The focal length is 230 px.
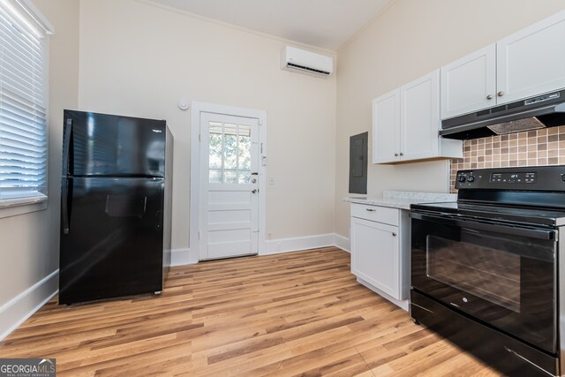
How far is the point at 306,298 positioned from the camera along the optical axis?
214 cm

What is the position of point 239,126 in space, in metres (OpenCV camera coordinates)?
(-0.61, -0.88, 3.29)

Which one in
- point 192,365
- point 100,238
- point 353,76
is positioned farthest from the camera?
point 353,76

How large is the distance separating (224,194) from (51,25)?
2.31m

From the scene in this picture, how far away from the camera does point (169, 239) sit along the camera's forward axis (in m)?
2.73

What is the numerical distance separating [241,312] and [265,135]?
2355 millimetres

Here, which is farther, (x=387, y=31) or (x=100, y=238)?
(x=387, y=31)

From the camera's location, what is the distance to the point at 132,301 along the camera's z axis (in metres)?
2.06

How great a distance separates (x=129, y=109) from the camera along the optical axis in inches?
109

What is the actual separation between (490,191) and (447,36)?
5.21 feet

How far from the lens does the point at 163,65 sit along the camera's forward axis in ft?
9.59

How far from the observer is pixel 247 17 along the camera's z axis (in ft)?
10.1

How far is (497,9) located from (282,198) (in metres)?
2.90

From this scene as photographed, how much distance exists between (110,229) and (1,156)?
2.71 feet

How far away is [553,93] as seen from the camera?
130 cm

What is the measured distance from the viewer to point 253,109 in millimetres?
3361

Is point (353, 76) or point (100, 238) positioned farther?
point (353, 76)

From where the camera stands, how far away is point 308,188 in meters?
3.75

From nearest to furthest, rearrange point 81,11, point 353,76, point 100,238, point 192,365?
point 192,365, point 100,238, point 81,11, point 353,76

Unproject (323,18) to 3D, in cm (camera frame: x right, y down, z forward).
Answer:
(55, -227, 309)

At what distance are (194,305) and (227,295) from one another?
31 centimetres

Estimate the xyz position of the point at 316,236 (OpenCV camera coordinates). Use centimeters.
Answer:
(56, 78, 378)

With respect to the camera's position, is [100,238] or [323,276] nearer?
[100,238]
